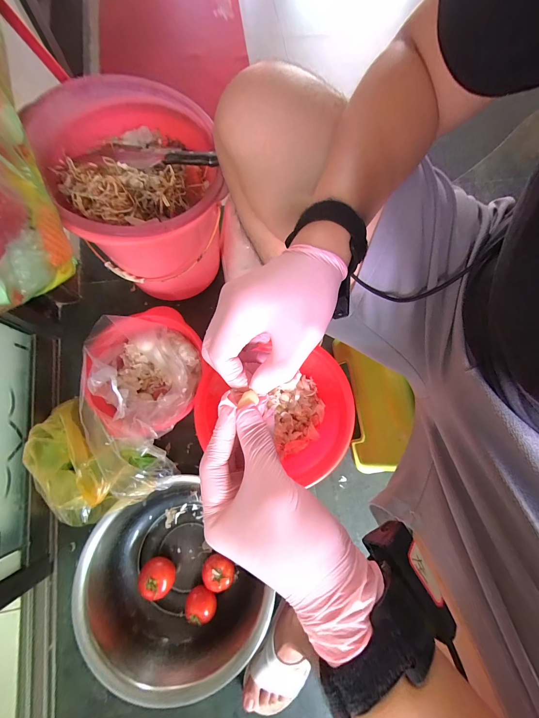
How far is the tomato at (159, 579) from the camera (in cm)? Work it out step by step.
Edge pixels: (156, 556), (156, 601)
Physical size ≈ 9.7 cm
Size in the image = 601 − 556 = 45 px
Focal length ≈ 280 px
Distance = focal length × physical size / size in the image = 280 × 9.7 / 45 = 60.4 cm
